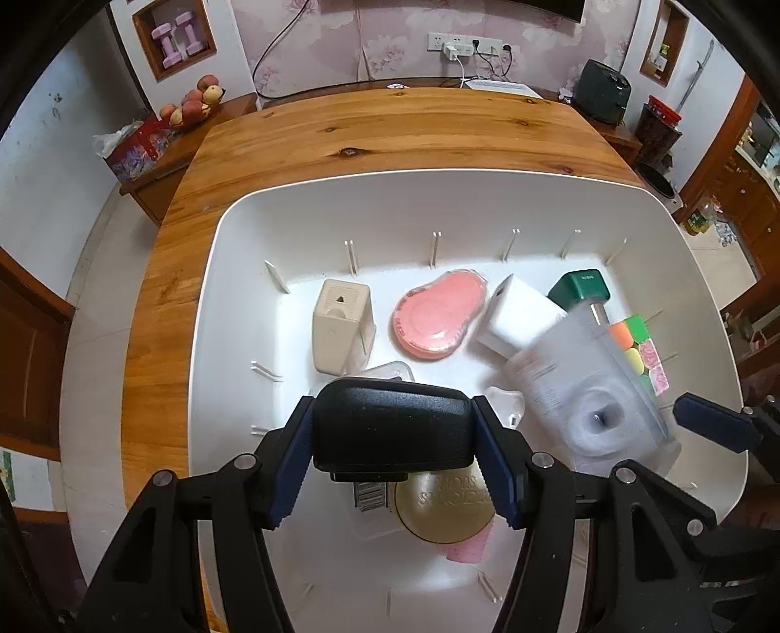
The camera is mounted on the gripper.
If this photo were flipped left to right, which half would the green-capped bottle at (579, 288) appear in, left or right?

left

Which direction of camera yaw, right or left, would bring the white block at (516, 317) closer to the middle of the image?

right

